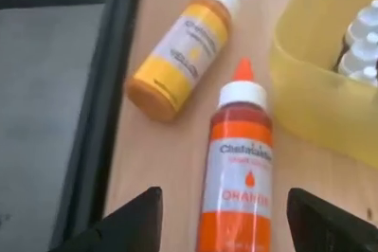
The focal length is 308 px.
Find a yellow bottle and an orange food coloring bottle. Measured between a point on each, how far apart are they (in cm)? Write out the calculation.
Yellow bottle: pixel (180, 51), depth ≈ 18.1 cm
Orange food coloring bottle: pixel (242, 179), depth ≈ 13.9 cm
Gap across the image ≈ 7.9 cm
Depth gap = 18.1 − 13.9 = 4.2 cm
Distance = √(gap across the image² + depth gap²) = √(7.9² + 4.2²) = 8.9 cm
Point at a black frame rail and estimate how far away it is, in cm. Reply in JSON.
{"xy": [110, 71], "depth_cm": 21.9}
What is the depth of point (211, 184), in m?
0.144
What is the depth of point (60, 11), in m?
1.516
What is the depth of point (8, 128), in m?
1.248
